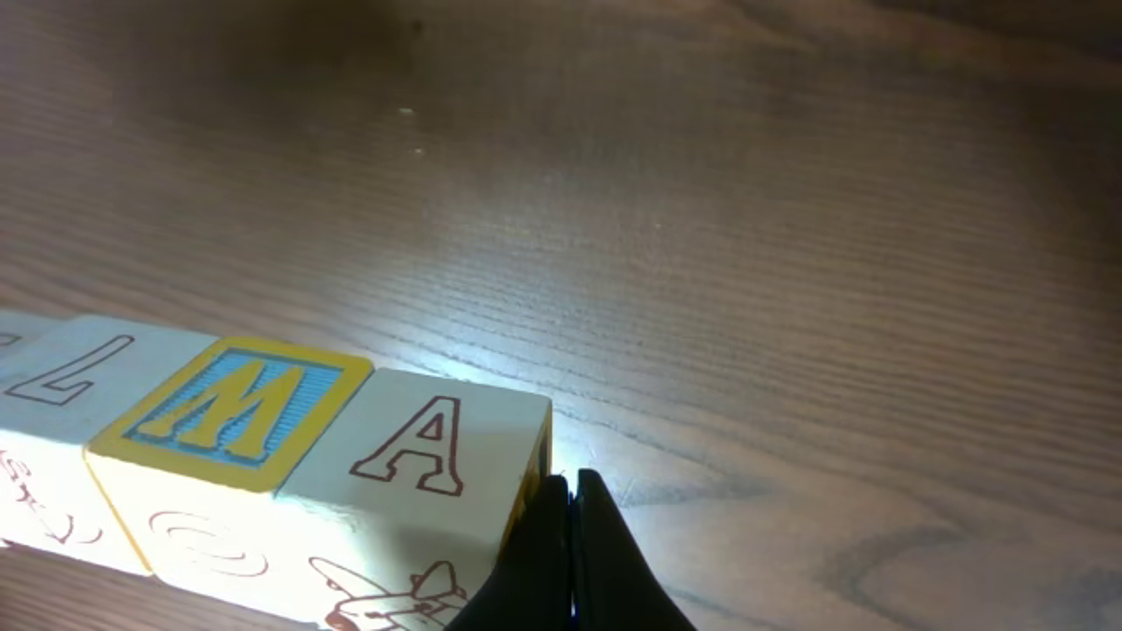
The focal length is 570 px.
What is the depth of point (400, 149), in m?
0.247
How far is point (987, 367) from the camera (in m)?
0.231
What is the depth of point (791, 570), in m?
0.254
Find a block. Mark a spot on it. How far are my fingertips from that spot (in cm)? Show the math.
Where the fingertips would meet: at (554, 522), depth: about 9.5 cm
Block: at (193, 461), depth: about 8.8 cm
Forward = object depth - fingertip depth = 8.8 - 9.5 = -0.7 cm
Right of the fingertips: about -5.6 cm
Down from the fingertips: about -1.2 cm
Total distance = sqrt(forward^2 + right^2 + down^2) = sqrt((-0.7)^2 + (-5.6)^2 + (-1.2)^2) = 5.8 cm
